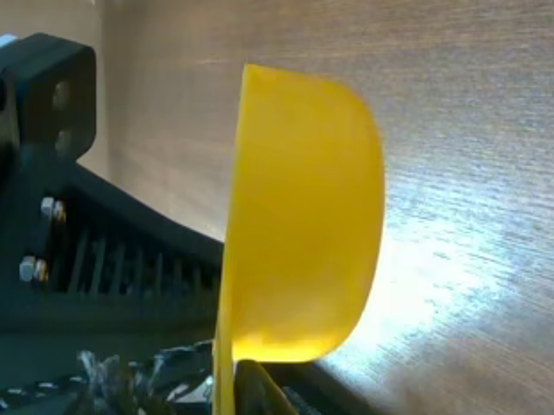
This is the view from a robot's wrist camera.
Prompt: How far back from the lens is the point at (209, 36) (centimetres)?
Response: Roughly 48.7 centimetres.

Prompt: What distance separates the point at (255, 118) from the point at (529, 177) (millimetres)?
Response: Roughly 172 millimetres.

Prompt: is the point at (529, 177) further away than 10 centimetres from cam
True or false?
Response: True.

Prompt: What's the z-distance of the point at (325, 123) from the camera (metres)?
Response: Roughly 0.116 metres.

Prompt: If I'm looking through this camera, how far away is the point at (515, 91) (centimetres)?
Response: Roughly 24.8 centimetres.

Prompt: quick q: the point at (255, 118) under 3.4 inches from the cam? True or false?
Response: False.

